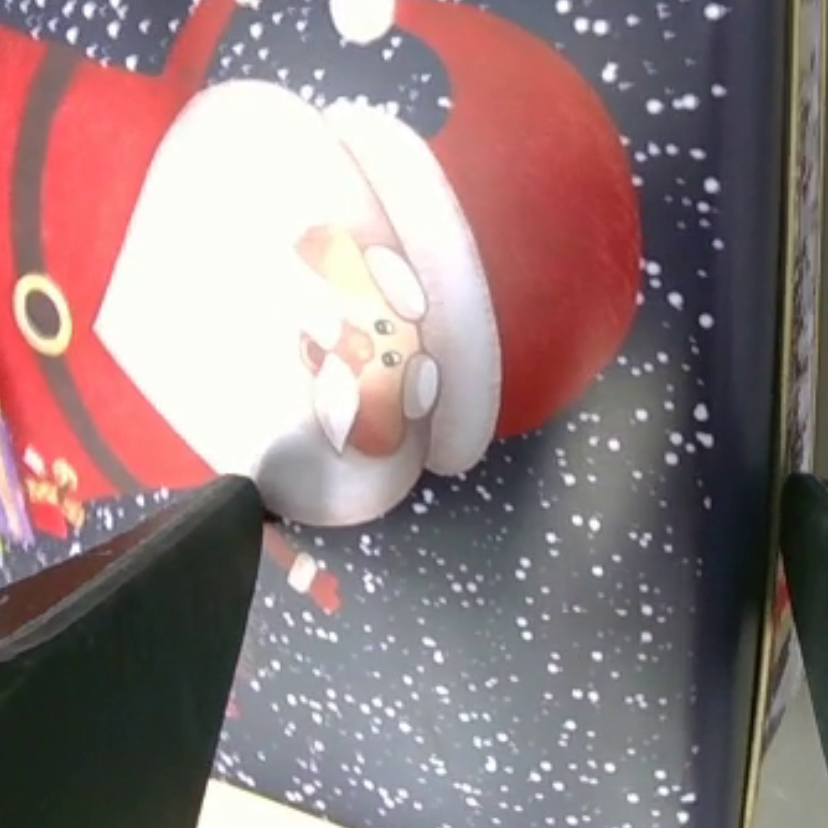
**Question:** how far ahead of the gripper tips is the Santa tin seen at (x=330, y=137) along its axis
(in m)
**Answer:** 0.024 m

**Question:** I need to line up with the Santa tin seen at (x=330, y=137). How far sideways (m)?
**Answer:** left: 0.027 m

